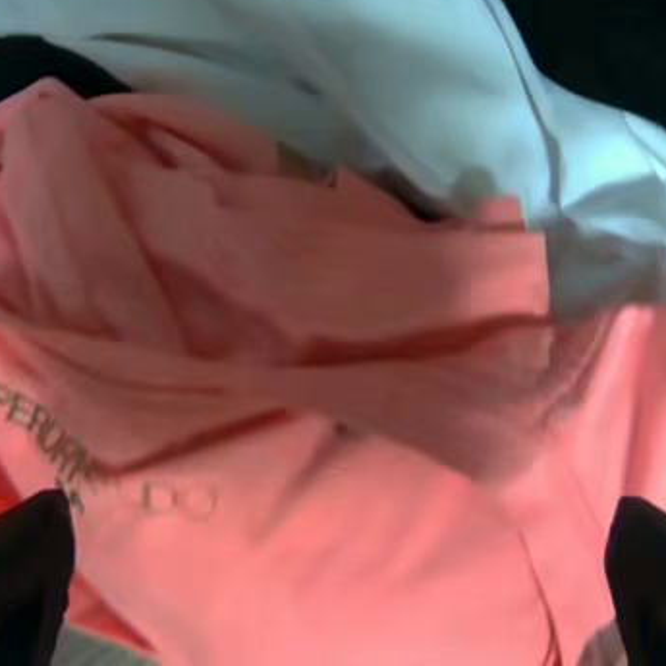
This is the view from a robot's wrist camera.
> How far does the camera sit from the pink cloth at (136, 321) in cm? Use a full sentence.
The camera sees the pink cloth at (136, 321) at a depth of 13.9 centimetres.
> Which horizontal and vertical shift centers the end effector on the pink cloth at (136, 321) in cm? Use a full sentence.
To aim the arm at the pink cloth at (136, 321), jog it 4.6 centimetres left and 1.2 centimetres up.
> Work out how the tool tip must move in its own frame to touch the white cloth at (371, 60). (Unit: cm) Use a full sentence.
The displacement from the fingertips to the white cloth at (371, 60) in the end-effector frame is 0.7 centimetres right, 6.4 centimetres up and 9.8 centimetres forward.
